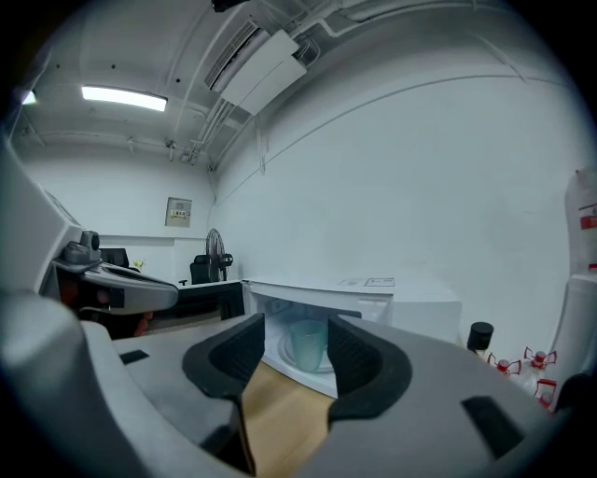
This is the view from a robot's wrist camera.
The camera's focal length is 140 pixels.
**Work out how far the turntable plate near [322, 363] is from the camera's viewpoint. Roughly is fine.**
264mm

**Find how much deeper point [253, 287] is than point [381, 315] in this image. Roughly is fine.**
169mm

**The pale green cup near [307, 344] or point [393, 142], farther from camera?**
Point [393, 142]

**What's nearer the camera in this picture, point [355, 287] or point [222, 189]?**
Point [355, 287]

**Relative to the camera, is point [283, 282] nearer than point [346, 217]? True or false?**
True

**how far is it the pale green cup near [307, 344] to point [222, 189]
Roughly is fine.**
2709mm

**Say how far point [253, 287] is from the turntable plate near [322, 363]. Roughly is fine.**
248mm

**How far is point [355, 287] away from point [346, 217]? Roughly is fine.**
709mm

